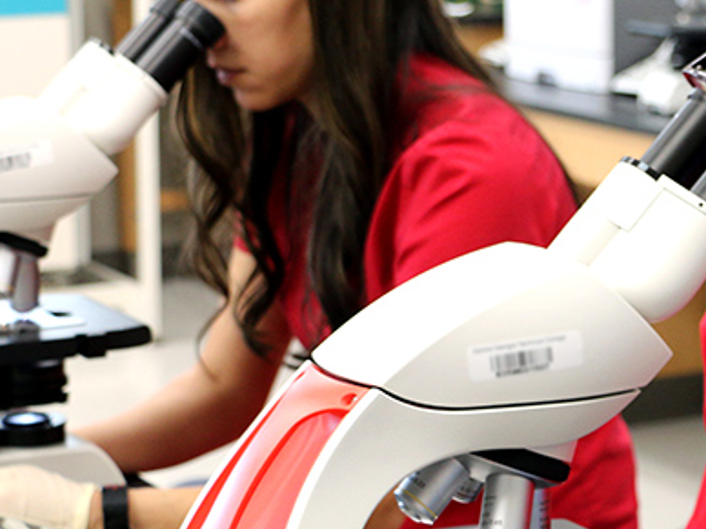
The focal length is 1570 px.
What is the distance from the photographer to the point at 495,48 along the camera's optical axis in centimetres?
387

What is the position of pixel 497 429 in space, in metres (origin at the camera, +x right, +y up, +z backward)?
(0.07, -0.08, -0.78)

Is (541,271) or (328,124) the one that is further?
(328,124)

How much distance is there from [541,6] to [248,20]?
2.10 meters

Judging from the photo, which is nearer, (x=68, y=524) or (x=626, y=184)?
(x=626, y=184)

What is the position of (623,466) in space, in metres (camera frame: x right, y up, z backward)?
(0.27, -0.20, -1.53)

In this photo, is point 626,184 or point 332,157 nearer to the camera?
point 626,184

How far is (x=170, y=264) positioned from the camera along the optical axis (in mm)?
5038

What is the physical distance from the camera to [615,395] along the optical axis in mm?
807

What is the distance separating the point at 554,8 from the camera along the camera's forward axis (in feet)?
11.4

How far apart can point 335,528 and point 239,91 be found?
2.78 ft

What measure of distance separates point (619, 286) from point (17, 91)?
3.37 meters

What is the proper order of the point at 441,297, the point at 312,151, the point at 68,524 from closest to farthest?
the point at 441,297
the point at 68,524
the point at 312,151

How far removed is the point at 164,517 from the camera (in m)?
1.37

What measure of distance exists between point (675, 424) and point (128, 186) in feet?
5.77

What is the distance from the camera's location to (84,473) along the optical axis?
144 centimetres

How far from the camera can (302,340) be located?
1704 mm

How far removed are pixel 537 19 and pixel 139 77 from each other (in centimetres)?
225

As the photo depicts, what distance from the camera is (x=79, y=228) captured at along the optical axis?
14.2 feet

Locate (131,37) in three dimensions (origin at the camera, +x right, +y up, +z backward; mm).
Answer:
(-203, 210, -1462)

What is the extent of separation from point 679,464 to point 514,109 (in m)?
1.99

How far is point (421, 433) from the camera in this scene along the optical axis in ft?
2.55

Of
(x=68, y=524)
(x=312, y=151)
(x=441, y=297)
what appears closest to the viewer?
(x=441, y=297)
